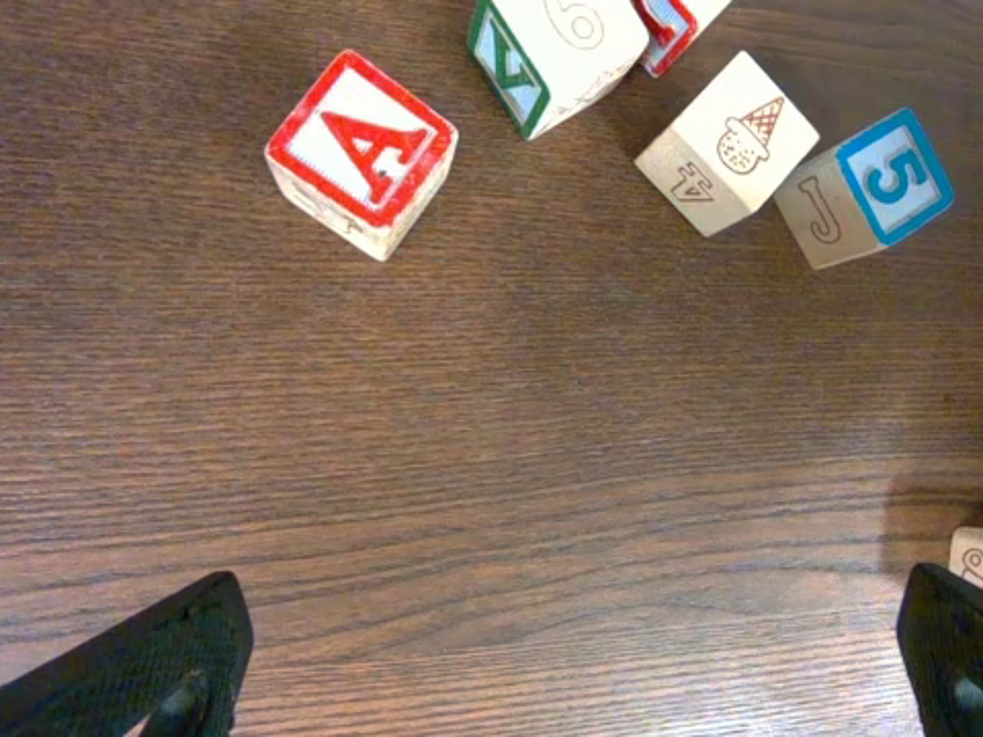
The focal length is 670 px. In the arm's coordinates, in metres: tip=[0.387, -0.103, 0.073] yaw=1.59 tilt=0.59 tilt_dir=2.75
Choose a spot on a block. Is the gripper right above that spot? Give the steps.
Block: pixel (738, 140)
Going straight down, the gripper lands at: (493, 522)
Offset right in the picture ≈ 0.054 m
Offset up in the picture ≈ 0.097 m
Picture right, in the arm's axes = (cos(yaw), sin(yaw)) = (cos(1.59), sin(1.59)) = (-0.019, 1.000)
Picture up, in the arm's axes = (-sin(yaw), cos(yaw)) = (-1.000, -0.019)
Move = offset right · picture right + offset up · picture up = 0.054 · (-0.019, 1.000) + 0.097 · (-1.000, -0.019) = (-0.098, 0.052) m
Goal = tip + move = (0.387, -0.103) + (-0.098, 0.052) = (0.289, -0.051) m
Length of the move = √((-0.098)² + 0.052²) = 0.111 m
Lined up (within 0.02 m)? 0.111 ≥ 0.02, so no
